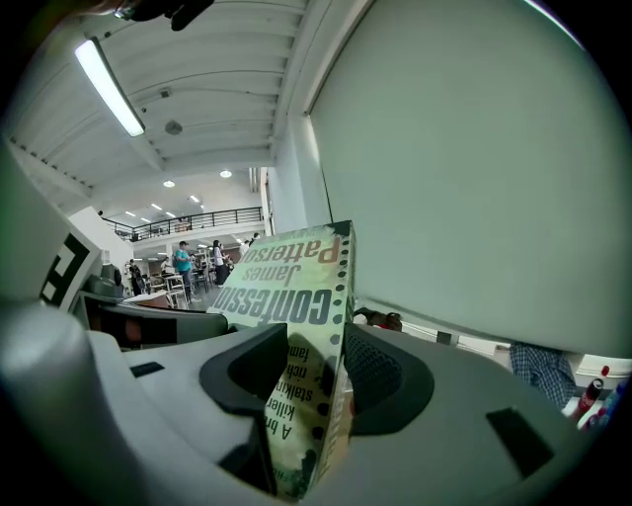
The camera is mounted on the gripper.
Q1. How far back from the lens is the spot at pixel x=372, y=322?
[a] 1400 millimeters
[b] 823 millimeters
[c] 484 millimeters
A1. [b] 823 millimeters

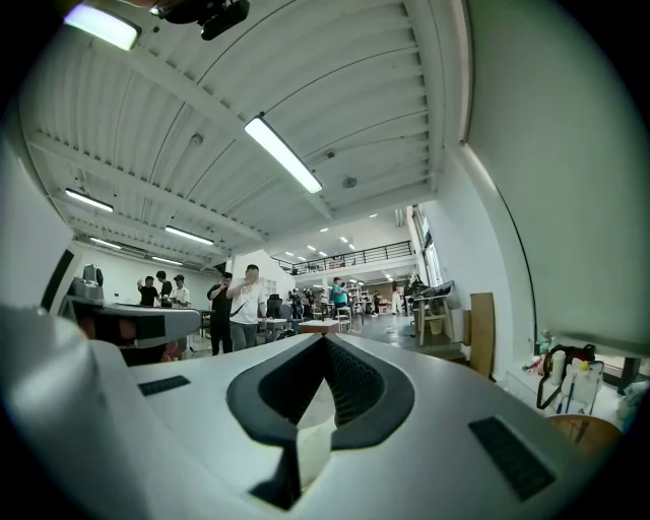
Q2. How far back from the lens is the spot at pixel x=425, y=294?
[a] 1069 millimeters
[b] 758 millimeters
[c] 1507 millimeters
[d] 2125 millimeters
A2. [d] 2125 millimeters

